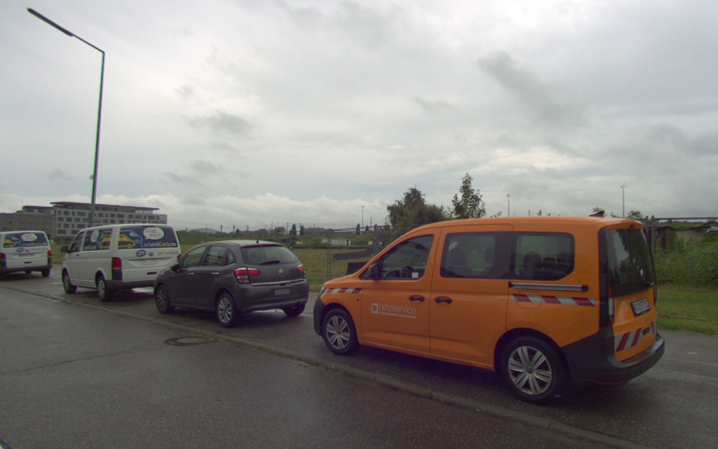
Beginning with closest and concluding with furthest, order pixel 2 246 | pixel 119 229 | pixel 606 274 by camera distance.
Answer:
pixel 606 274 → pixel 119 229 → pixel 2 246

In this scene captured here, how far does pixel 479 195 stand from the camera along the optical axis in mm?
24955

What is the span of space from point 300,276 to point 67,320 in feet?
15.6

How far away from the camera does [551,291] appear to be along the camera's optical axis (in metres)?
4.22

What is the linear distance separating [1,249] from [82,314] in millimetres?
12374

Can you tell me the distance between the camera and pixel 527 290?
4.37 meters

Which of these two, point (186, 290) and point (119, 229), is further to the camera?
point (119, 229)

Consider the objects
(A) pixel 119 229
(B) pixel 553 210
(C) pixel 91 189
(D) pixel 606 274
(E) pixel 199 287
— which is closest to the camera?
(D) pixel 606 274

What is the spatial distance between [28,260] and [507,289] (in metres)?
21.8

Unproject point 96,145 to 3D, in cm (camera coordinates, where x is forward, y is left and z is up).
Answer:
(1758, 957, 280)

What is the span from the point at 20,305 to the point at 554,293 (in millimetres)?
13182

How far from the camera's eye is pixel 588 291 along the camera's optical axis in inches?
155

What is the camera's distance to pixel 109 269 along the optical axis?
39.2ft

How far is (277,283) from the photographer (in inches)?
336

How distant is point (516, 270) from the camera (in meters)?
4.48

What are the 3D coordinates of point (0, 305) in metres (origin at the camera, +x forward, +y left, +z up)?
(12.22, 9.03, -1.99)

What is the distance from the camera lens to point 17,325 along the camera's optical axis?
8982 mm

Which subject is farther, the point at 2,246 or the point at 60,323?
the point at 2,246

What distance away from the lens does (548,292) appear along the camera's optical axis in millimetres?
4237

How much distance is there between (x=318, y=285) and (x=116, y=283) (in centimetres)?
791

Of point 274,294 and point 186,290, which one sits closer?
point 274,294

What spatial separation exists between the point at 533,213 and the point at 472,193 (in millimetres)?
20518

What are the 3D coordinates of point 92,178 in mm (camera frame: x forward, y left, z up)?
(17616, 9750, 1633)
